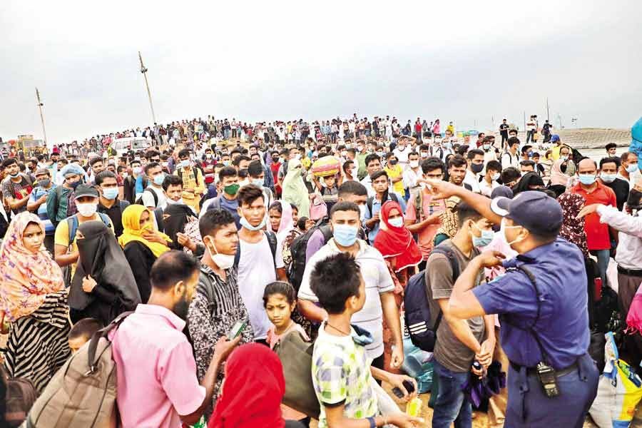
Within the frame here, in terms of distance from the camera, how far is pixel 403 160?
34.4ft

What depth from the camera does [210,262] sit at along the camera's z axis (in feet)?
10.2

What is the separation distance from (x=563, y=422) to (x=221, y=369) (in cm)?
183

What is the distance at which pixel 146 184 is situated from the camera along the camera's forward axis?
29.1ft

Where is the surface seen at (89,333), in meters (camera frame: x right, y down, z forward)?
(-1.68, 0.87, 3.43)

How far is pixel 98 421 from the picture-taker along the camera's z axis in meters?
1.98

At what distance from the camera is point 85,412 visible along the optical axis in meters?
1.95

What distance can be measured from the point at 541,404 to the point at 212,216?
222 cm

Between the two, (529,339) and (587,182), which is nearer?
(529,339)

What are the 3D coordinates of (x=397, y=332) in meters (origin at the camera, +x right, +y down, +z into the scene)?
(0.52, 0.80, 3.20)

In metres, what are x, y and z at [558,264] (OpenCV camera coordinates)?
(1.14, 0.24, 2.26)

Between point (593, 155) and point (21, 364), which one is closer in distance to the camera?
point (21, 364)

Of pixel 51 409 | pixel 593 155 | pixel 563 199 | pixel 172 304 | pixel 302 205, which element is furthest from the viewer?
pixel 593 155

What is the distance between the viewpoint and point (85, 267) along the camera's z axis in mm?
3777

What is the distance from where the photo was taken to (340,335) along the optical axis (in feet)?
7.51

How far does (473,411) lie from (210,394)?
8.94 feet

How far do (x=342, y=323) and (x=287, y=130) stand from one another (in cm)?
2809

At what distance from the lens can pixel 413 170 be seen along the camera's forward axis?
27.4ft

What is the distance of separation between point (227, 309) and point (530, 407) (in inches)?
70.9

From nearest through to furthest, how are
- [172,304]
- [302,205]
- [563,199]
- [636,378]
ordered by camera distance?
[172,304]
[636,378]
[563,199]
[302,205]

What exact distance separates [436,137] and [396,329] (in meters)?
20.4

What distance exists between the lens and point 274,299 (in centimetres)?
305

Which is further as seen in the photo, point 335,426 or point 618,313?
point 618,313
